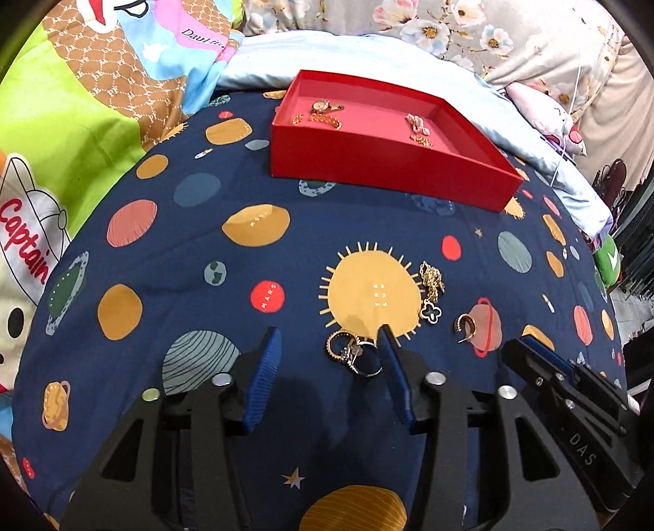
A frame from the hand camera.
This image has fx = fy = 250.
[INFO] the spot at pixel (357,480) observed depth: 3.5 inches
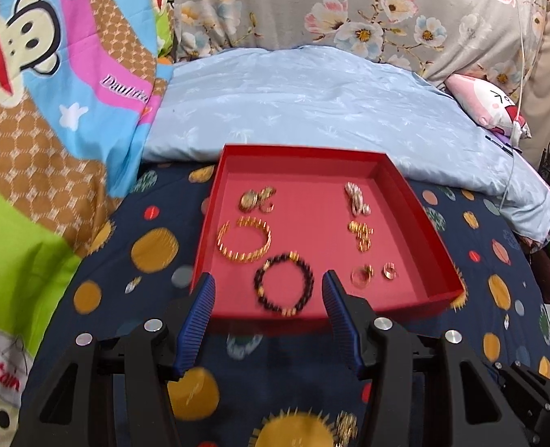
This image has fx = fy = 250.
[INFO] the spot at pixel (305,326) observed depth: 7.2 inches
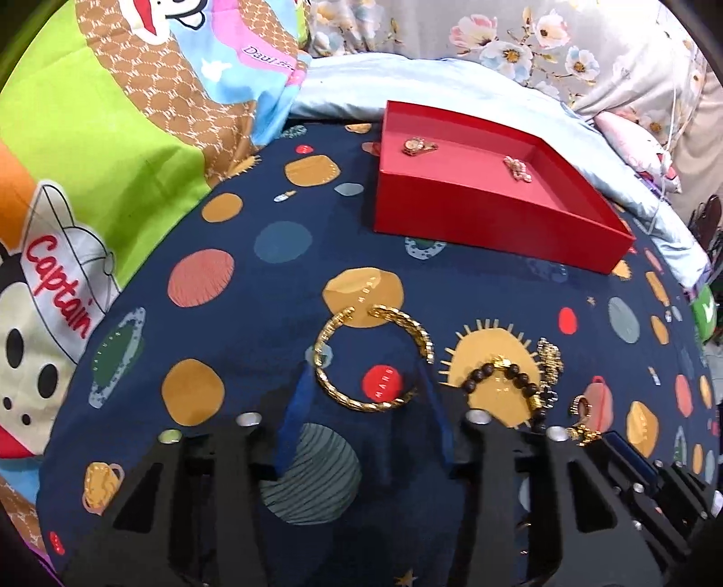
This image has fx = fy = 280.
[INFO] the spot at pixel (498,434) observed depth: 2.6 inches
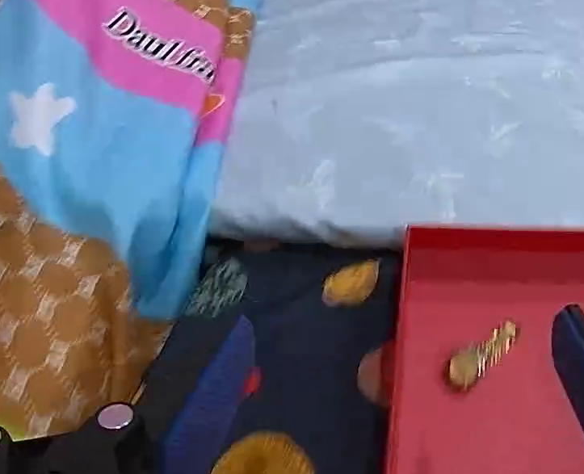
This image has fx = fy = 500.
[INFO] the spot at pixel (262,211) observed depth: 13.3 inches
